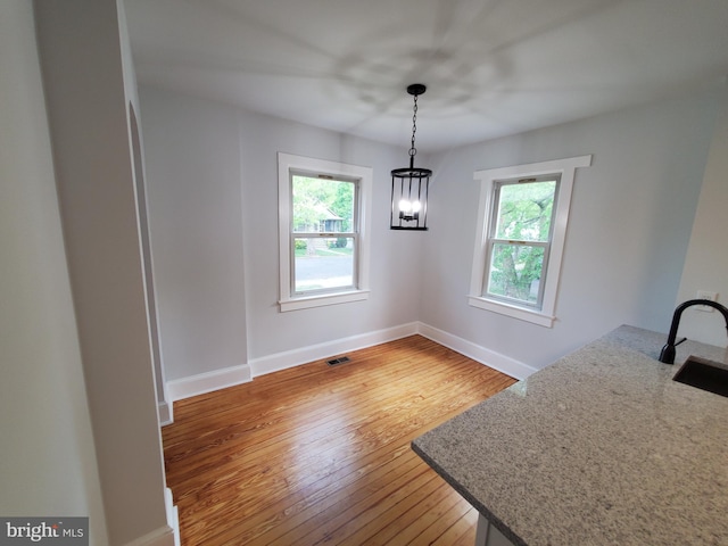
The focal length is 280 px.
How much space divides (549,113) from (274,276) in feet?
9.27

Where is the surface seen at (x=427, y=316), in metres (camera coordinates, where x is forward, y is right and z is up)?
(4.04, 0.90, -0.62)

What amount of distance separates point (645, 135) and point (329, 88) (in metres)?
2.37

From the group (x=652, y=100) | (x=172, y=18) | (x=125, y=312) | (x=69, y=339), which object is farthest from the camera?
(x=652, y=100)

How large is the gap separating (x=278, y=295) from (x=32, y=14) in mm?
2312

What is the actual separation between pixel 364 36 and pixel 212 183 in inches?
64.1

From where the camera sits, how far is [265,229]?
274 cm

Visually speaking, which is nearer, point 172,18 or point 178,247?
point 172,18

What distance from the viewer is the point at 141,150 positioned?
1.97 m

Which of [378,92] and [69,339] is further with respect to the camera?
[378,92]

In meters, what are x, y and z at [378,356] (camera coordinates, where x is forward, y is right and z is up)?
(3.44, 0.17, -1.01)

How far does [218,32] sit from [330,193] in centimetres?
179

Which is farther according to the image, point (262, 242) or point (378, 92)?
point (262, 242)

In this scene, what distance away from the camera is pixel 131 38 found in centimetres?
152

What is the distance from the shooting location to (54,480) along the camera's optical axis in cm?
69

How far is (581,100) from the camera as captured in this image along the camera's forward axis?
2.08 m

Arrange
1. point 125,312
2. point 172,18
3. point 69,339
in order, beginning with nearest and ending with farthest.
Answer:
point 69,339, point 125,312, point 172,18

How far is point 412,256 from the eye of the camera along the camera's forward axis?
155 inches

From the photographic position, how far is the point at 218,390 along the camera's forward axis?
8.60 ft

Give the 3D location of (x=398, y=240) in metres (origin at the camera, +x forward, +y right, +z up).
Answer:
(3.76, 0.46, 0.43)

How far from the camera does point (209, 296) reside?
8.18ft

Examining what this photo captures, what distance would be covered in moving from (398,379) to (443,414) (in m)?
0.63

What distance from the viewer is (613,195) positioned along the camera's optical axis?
2279 mm
